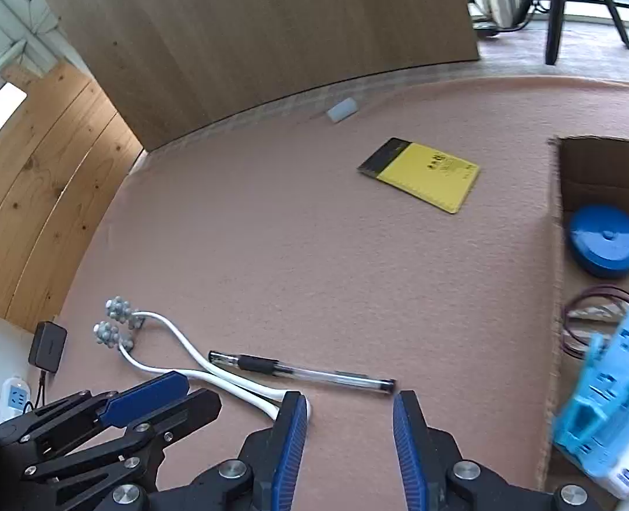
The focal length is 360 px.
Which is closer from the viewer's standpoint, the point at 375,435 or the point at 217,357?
the point at 375,435

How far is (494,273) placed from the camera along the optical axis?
19.5 centimetres

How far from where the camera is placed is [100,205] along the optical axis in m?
0.534

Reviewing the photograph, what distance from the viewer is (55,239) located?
18.49 inches

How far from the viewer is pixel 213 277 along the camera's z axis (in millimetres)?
303

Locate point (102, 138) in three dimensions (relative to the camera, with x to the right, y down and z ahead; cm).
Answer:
(-38.0, -22.1, 54.1)

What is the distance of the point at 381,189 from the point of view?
270 mm

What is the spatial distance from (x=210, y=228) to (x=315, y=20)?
0.259m

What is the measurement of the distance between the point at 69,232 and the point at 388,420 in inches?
21.75

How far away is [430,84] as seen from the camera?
321 millimetres

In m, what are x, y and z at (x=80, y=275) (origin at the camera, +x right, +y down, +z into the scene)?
(-0.350, 0.016, 0.455)

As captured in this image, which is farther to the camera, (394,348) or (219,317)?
(219,317)

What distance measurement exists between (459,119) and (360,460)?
10.74 inches

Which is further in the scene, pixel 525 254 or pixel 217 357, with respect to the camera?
pixel 217 357

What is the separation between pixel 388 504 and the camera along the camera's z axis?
152 mm

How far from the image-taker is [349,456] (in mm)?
175

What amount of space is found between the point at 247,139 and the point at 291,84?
93mm

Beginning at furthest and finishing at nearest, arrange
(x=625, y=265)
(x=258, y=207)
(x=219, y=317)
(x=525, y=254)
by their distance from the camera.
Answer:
(x=258, y=207) → (x=219, y=317) → (x=525, y=254) → (x=625, y=265)

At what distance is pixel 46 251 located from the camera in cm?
46.0

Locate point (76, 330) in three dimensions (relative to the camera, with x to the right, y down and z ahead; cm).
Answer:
(-31.2, 8.3, 38.6)

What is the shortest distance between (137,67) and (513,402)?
22.18 inches

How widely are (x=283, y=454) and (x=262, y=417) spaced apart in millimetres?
143

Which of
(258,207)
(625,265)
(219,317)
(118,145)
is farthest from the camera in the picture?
(118,145)
